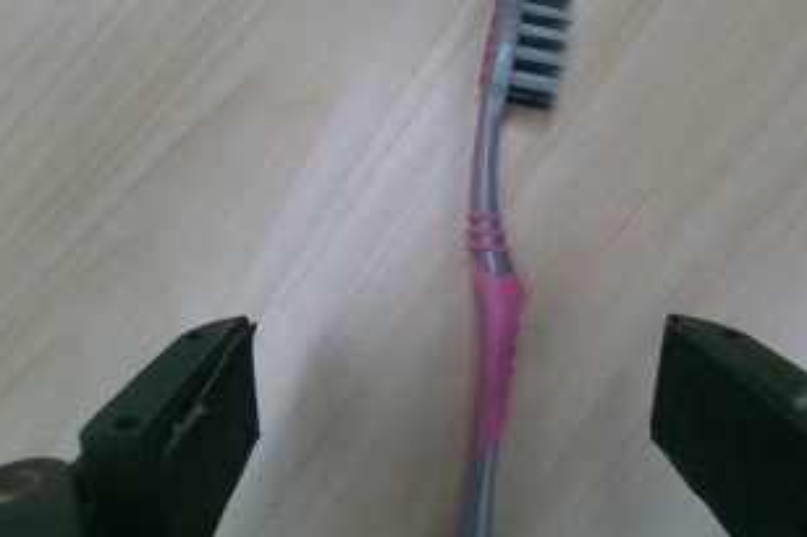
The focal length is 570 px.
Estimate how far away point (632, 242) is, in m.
0.14
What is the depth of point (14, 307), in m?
0.14
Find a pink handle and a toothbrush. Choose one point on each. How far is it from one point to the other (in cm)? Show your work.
Pink handle: at (499, 292), depth ≈ 12.5 cm
Toothbrush: at (525, 43), depth ≈ 13.4 cm
Offset in the image plane ≈ 6.0 cm
Depth offset = 13.4 - 12.5 = 0.9 cm
Straight-line distance = sqrt(offset in the image plane^2 + depth offset^2) = sqrt(6.0^2 + 0.9^2) = 6.1 cm
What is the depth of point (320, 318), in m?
0.14
